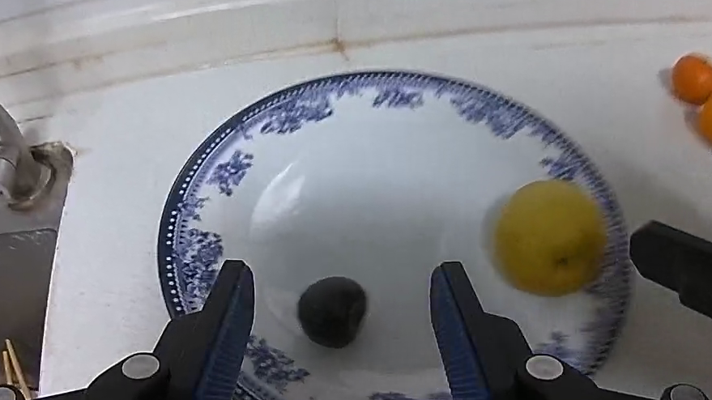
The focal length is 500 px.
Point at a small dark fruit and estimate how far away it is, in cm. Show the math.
Position in the image: (332, 309)
Edge pixels: (300, 297), (361, 322)
Size in pixels = √((361 − 300)² + (322 − 297)²) = 66 px
Real size ≈ 2.5 cm
Depth = focal length × real size / size in pixels = 500 × 2.5 / 66 = 18.9 cm
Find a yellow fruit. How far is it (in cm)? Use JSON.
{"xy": [549, 248], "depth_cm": 17.7}
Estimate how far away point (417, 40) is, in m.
0.360
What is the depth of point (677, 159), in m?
0.265
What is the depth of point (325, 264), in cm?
21.3
